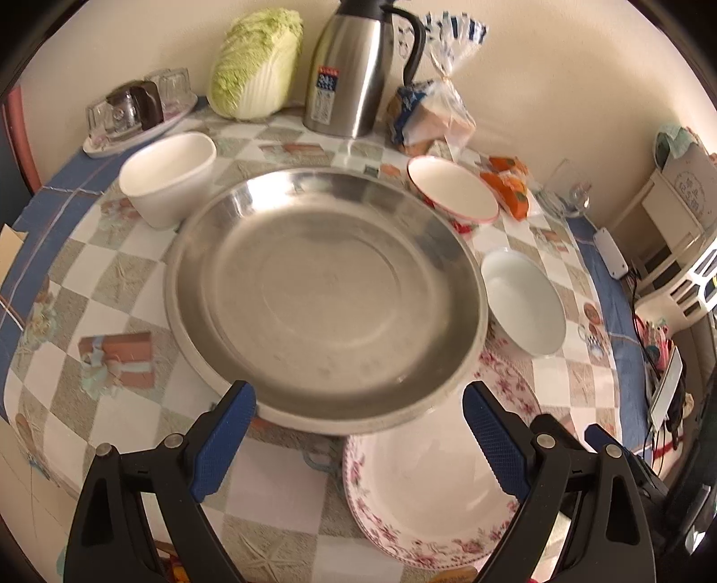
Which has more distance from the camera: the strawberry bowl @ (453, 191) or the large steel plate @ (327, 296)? strawberry bowl
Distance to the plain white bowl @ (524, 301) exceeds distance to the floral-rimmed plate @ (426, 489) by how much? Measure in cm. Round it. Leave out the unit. 8
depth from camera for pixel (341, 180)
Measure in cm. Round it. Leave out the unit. 24
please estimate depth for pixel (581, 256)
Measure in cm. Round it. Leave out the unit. 39
